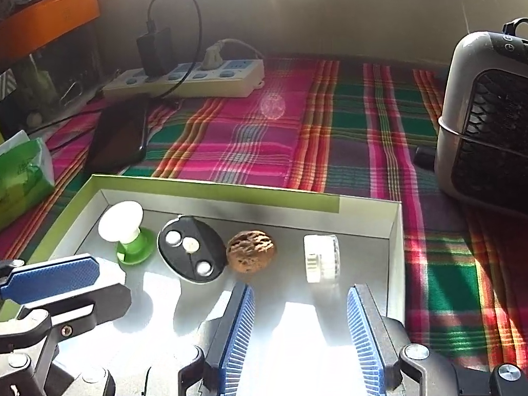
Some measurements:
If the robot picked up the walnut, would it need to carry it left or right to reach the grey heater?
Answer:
right
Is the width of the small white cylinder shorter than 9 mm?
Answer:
no
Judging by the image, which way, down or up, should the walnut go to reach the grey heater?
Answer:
up
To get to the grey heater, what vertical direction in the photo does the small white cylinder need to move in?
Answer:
up
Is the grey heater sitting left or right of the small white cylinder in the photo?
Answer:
right
